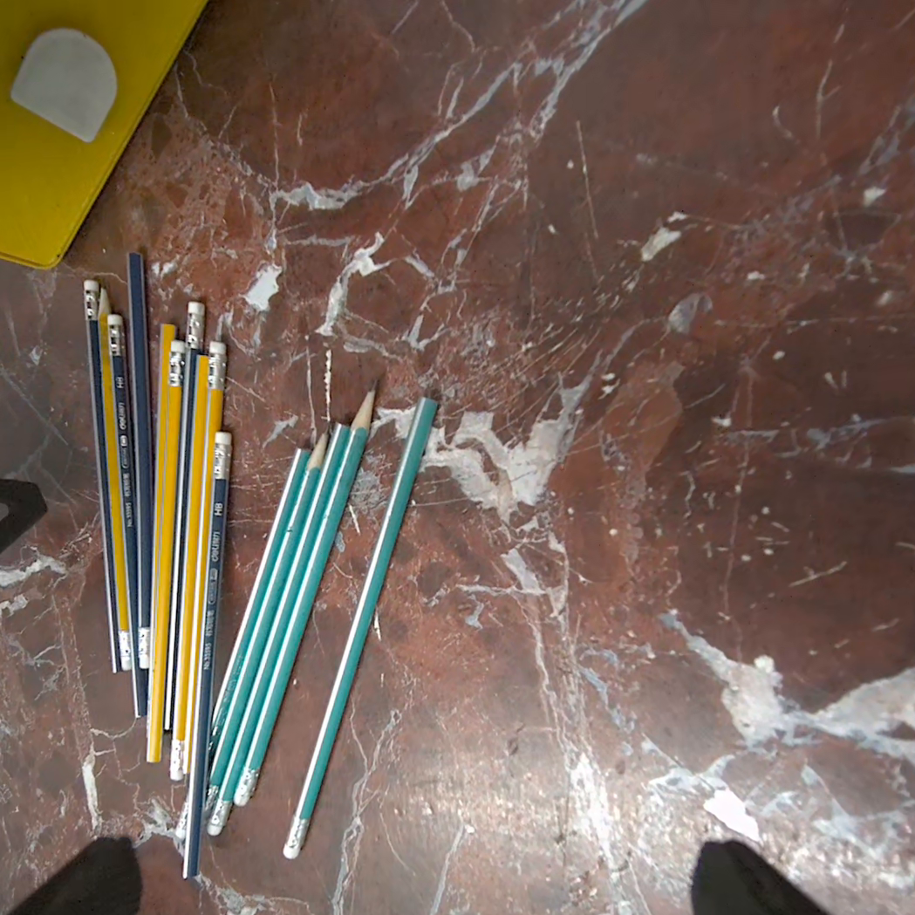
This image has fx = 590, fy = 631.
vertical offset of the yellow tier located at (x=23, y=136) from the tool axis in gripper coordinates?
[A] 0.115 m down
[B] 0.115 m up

[B]

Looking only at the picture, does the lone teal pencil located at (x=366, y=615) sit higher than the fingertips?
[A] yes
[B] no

[A]

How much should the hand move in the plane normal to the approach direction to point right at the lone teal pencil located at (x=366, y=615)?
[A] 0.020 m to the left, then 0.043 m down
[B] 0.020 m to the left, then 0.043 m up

[A]

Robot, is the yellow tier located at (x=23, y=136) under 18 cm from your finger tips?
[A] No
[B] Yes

[A]

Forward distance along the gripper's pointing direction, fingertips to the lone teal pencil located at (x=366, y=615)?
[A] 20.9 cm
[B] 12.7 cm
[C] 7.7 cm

[B]

